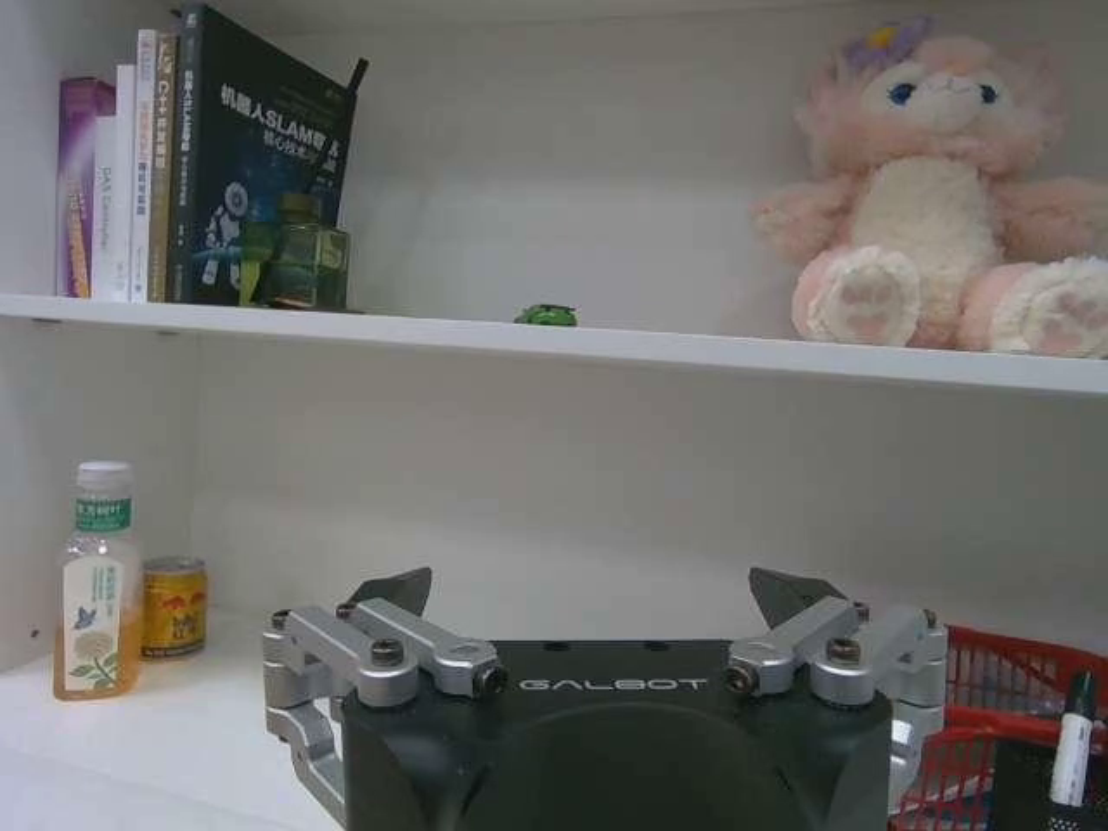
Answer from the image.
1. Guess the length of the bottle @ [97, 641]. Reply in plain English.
Measured along its longest side, the bottle @ [97, 641] is about 0.205 m.
